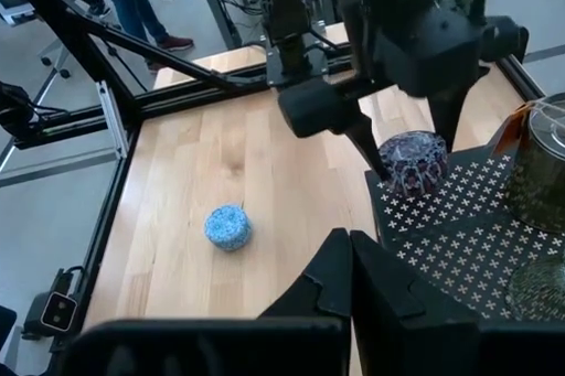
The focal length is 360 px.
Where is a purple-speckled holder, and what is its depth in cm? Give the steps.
Pixel: (413, 152)
Edge pixels: (408, 131), (422, 194)
Size in pixels = sqrt((422 - 408)^2 + (194 - 131)^2) = 65 px
True size: about 5.8 cm
Depth = focal length * true size / size in pixels = 360 * 5.8 / 65 = 32.1 cm
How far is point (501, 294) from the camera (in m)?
0.282
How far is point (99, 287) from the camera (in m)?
0.526
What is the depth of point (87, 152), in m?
2.117
